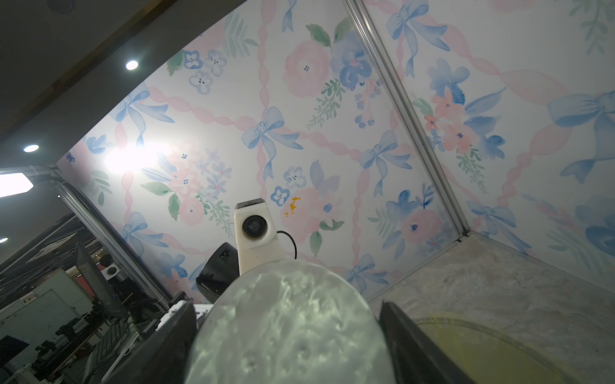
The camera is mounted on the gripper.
Operator: Could you estimate how far pixel (323,371) is from the camera? Roughly is fine.
Robot: It's 8 centimeters away.
Operator: What's the depth to pixel (205,218)? Roughly is fine.
Robot: About 70 centimeters.
Operator: How far away from the viewer does pixel (296,137) sit? Roughly is fine.
Robot: Maybe 67 centimeters.
Operator: Along the viewing direction, how far away is pixel (517,307)? Roughly is fine.
Robot: 49 centimeters from the camera.
Operator: Estimate the camera's range to pixel (72,199). Roughly is fine.
Robot: About 64 centimeters.
